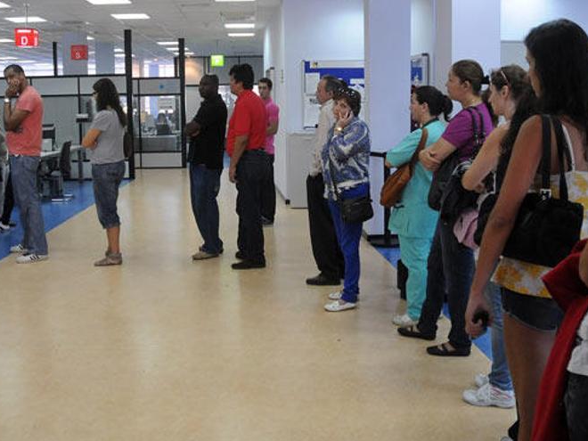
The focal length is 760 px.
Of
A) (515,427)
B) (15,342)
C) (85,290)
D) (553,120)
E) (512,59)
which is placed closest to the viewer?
(553,120)

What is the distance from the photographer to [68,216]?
32.0 ft

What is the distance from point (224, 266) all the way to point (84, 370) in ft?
8.46

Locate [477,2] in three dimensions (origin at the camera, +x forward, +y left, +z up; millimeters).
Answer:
(4648, -1124, 1340)

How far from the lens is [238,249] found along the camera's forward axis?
6956 mm

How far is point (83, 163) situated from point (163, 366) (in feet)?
36.0

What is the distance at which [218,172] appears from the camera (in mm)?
6713

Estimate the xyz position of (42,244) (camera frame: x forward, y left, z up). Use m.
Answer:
(6.99, 2.30, -0.22)

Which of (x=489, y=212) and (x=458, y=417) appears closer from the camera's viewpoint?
(x=489, y=212)

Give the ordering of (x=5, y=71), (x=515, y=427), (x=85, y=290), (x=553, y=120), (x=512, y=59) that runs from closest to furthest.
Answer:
1. (x=553, y=120)
2. (x=515, y=427)
3. (x=85, y=290)
4. (x=5, y=71)
5. (x=512, y=59)

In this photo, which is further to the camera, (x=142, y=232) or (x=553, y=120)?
(x=142, y=232)

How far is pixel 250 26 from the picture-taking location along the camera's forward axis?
16.1m

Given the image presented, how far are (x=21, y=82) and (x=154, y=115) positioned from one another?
12.6m

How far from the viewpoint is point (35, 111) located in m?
6.78

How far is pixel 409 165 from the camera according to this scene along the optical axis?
4293 millimetres

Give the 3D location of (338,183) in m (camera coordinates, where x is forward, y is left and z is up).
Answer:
(4.89, -0.28, 0.24)

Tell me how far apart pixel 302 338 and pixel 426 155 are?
1369mm

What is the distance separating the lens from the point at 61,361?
164 inches

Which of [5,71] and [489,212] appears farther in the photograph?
[5,71]

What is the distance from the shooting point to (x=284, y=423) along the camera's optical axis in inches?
129

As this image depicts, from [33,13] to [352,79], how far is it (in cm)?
687

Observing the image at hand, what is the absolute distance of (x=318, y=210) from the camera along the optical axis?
569 cm

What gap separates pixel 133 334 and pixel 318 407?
1625mm
